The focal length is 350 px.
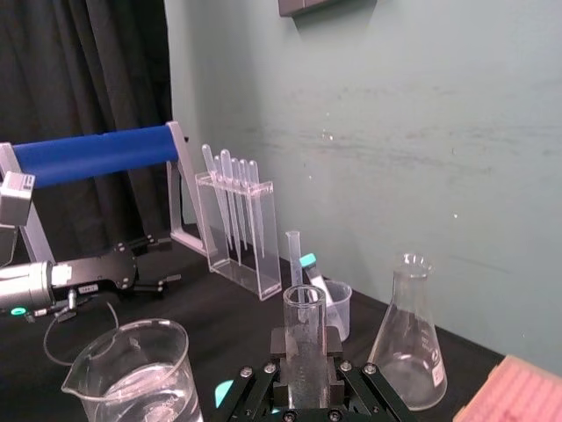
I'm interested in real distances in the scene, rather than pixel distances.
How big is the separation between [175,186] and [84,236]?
55.9 centimetres

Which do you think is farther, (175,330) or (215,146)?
(215,146)

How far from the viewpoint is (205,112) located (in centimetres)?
128.6

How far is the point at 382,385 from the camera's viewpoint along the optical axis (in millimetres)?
140

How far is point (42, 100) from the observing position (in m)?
1.012

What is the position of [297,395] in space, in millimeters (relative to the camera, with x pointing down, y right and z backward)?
(75, 5, -145)

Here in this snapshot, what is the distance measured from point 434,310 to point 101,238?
101.6cm

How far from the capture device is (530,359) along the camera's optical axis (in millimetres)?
644

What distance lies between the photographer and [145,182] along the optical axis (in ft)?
3.135

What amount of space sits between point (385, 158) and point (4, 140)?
1088 mm

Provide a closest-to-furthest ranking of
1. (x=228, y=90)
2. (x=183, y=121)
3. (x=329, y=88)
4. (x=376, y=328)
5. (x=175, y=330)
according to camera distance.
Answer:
(x=175, y=330), (x=376, y=328), (x=329, y=88), (x=228, y=90), (x=183, y=121)

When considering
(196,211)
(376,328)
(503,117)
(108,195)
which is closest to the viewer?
(376,328)

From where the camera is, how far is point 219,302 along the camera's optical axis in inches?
22.24

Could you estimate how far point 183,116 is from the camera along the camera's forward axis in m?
1.426

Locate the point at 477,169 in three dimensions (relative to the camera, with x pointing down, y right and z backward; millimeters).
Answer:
(-85, 347, -619)

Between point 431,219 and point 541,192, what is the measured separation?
200mm

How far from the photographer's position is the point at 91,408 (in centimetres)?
25.6

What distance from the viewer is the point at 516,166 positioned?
1.874 ft

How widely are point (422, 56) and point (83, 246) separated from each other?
111.5cm

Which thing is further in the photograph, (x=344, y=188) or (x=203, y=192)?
(x=344, y=188)

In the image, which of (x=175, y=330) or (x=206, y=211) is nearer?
(x=175, y=330)

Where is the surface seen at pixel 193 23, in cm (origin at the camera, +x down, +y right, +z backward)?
(-66.5, -31.3, -118.1)

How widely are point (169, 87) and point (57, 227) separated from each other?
58.6cm
